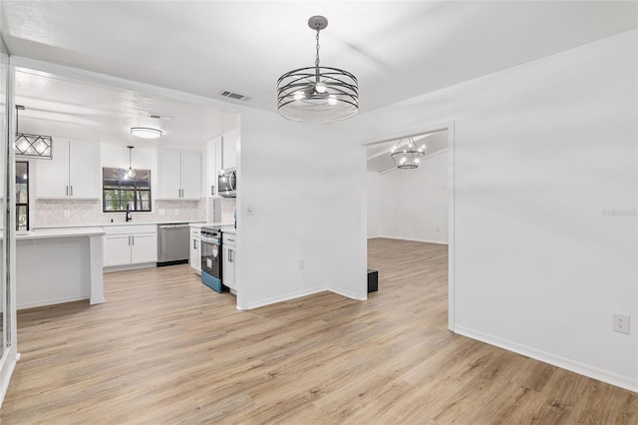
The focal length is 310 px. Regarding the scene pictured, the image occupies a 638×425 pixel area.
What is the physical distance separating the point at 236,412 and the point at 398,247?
25.3 ft

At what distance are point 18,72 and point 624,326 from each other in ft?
17.8

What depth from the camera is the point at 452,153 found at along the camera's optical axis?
3.15 metres

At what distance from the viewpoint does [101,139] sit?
5.75 meters

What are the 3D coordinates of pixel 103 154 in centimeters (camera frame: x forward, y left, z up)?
(615, 435, 117)

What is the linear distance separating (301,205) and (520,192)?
8.58ft

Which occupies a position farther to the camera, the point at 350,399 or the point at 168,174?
the point at 168,174

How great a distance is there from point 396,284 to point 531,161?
2874mm

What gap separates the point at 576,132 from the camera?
7.84 ft

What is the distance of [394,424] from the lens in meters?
1.82

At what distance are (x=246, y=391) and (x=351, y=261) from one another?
7.83 ft

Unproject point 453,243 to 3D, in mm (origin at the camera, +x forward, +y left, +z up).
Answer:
(3164, -1390, -326)

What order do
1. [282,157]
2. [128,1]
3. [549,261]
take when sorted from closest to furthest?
1. [128,1]
2. [549,261]
3. [282,157]

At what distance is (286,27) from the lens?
2.14 m

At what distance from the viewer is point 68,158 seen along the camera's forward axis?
18.7 ft

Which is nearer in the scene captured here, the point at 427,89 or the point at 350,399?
the point at 350,399

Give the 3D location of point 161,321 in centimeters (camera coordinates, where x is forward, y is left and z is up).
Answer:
(341, 176, -122)

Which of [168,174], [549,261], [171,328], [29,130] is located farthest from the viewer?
[168,174]

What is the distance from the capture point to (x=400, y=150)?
9406mm

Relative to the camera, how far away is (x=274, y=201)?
13.3ft

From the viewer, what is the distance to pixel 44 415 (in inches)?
74.3

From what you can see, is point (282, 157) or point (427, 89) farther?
point (282, 157)

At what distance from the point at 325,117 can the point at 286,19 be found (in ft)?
2.87
